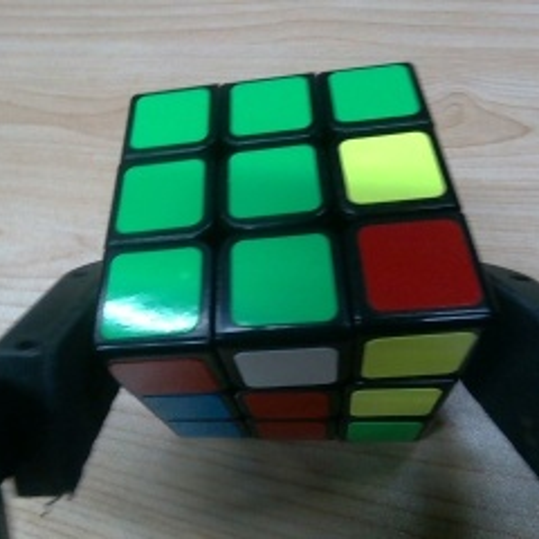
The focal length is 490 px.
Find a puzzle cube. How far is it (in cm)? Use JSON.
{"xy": [293, 308], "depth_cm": 6.3}
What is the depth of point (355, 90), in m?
0.082
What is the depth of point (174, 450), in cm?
11.4
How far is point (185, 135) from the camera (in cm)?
8.3
